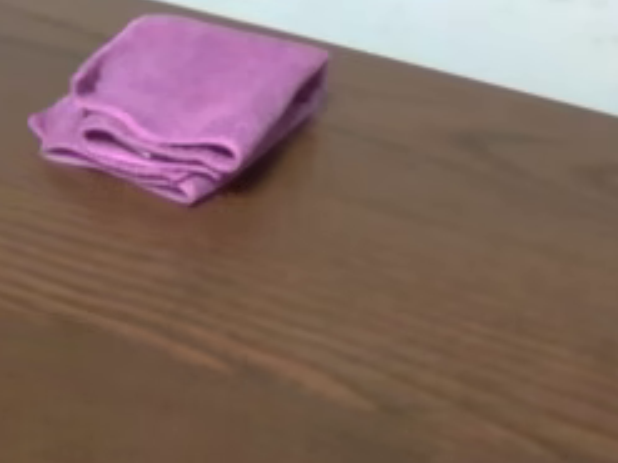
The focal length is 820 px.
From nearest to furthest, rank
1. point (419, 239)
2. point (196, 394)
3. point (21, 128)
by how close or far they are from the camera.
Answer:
point (196, 394) < point (419, 239) < point (21, 128)

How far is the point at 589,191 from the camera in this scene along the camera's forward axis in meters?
0.498

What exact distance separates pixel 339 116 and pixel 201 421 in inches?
10.89

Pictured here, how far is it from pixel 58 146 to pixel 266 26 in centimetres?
27.6

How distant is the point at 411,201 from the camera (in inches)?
18.26

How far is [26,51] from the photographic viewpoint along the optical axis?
56.4 cm

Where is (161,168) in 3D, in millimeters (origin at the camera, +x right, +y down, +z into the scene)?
(-74, -31, 432)

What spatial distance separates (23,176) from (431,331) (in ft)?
0.743

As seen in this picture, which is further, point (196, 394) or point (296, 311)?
point (296, 311)

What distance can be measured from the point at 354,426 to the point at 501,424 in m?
0.063

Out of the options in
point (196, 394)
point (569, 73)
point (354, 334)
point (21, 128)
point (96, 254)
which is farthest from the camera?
point (569, 73)

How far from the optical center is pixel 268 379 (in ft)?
1.112

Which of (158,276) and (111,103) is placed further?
(111,103)

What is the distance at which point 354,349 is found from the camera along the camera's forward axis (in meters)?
0.358

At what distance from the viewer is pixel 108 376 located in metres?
0.333

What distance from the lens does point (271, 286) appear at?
1.276 ft

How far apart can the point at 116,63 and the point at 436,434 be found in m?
0.282

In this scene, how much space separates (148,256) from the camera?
0.398 meters

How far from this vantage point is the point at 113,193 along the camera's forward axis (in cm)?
43.9

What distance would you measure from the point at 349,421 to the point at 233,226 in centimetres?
14.0

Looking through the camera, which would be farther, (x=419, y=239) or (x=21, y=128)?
(x=21, y=128)

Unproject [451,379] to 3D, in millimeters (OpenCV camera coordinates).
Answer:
(63, 65, 348)

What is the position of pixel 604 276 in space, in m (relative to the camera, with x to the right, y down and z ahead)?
(0.159, 0.024, 0.423)
